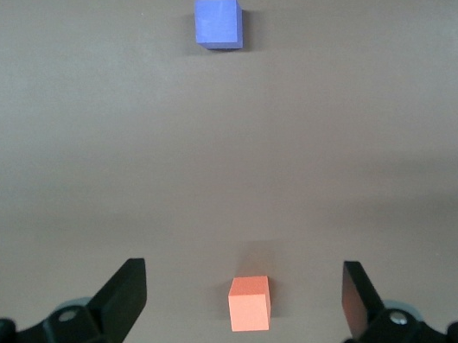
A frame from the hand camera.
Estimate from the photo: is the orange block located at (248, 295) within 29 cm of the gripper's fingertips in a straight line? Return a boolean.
false
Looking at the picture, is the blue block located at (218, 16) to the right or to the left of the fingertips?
left
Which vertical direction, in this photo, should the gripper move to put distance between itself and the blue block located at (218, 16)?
down
